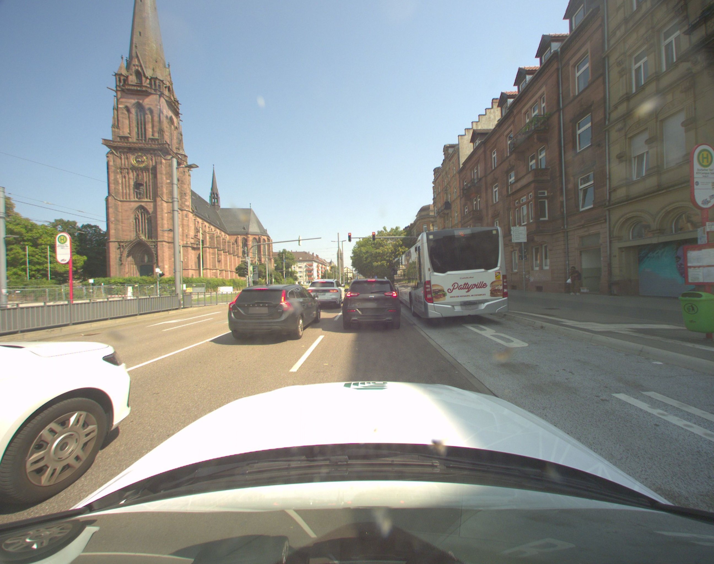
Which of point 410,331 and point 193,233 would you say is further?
point 193,233

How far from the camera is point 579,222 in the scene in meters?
16.6

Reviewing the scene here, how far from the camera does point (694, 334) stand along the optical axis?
5410 mm

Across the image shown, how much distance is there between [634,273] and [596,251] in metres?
3.27

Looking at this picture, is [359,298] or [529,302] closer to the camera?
[359,298]

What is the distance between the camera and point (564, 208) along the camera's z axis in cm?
1758

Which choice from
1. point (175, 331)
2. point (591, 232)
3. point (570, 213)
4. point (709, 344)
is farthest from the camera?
point (570, 213)

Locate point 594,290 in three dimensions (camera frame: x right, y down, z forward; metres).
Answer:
(14.58, 0.59, 16.75)

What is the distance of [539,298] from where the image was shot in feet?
49.9

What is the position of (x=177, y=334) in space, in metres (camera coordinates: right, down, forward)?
(-5.88, 1.70, 8.53)

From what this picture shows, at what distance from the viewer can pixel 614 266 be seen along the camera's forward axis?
14.4m

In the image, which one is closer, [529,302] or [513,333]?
[513,333]

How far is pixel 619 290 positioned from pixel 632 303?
3820 mm

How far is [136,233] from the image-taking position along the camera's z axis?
5727 cm

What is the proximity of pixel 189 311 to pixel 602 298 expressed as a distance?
73.8ft

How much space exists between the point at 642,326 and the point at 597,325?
840 millimetres

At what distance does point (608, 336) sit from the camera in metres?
5.33

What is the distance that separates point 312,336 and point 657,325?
8.64 meters

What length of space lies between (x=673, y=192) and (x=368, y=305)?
47.1ft

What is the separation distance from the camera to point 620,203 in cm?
1369

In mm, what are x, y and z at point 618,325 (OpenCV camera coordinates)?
(6304, 1088, 6557)

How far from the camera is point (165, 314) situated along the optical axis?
563 inches

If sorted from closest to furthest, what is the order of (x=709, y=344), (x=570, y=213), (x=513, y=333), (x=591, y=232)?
(x=709, y=344)
(x=513, y=333)
(x=591, y=232)
(x=570, y=213)
